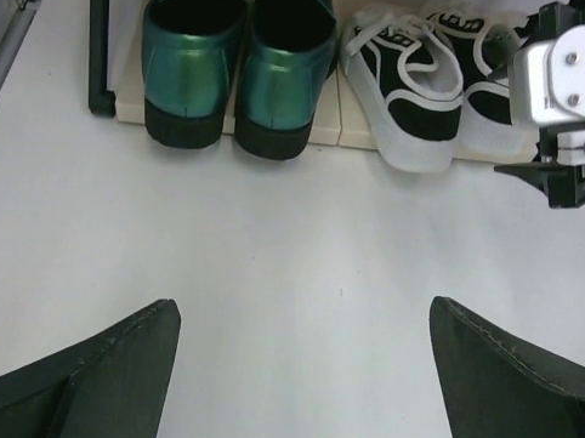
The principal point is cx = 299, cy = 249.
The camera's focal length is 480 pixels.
**Question:** What are the components, in centimeters, of the vector that starts at the fingertips and ends at the black-and-white sneaker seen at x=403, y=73? Use camera axes x right, y down, z forward.
**Answer:** [9.4, -18.1, 28.5]

**Question:** Express the green shoe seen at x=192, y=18's location in a fingertip-centered frame whose axes match the camera (x right, y down, z forward). Units: centimeters.
**Answer:** [-9.8, -22.8, 27.7]

